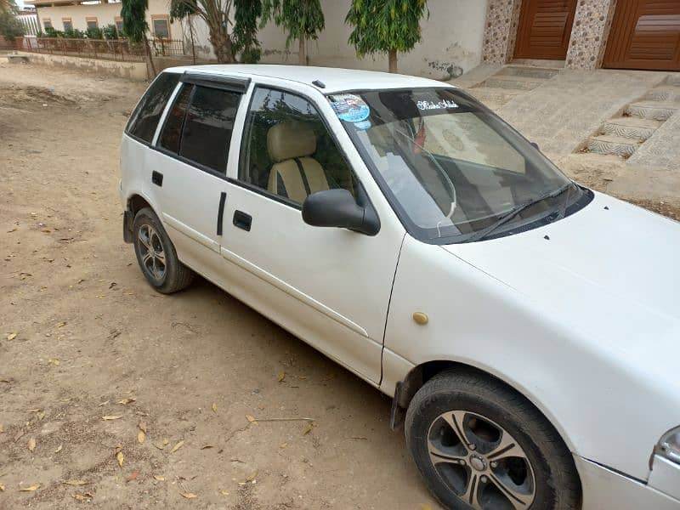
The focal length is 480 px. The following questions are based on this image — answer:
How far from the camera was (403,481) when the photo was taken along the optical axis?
7.88 feet

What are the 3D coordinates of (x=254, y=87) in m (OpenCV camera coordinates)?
(-0.52, -1.03, 2.94)

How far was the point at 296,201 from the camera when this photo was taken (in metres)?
2.61

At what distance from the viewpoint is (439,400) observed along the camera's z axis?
6.70 feet

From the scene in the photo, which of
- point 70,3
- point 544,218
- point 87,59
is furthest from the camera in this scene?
point 70,3

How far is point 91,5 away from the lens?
26.9 m

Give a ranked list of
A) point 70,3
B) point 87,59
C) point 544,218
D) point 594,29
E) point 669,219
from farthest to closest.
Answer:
point 70,3, point 87,59, point 594,29, point 669,219, point 544,218

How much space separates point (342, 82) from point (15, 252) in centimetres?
397

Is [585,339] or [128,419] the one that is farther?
[128,419]

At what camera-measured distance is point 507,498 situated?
2.01 meters

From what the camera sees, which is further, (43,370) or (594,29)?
(594,29)

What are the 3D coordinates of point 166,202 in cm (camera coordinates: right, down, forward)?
(-127, -38, 352)

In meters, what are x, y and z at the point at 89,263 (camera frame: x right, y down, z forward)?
(-2.43, 0.08, 4.66)

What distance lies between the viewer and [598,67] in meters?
10.6

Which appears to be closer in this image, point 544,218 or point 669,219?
point 544,218

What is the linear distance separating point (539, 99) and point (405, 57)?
17.5 ft

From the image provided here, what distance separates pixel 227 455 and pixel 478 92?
9.95 m

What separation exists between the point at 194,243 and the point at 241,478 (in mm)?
1617

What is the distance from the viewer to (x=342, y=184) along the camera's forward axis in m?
2.44

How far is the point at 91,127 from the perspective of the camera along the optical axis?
10945mm

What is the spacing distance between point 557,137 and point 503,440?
7.15 meters

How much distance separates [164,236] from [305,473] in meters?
2.14

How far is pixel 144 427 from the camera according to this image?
2697 mm
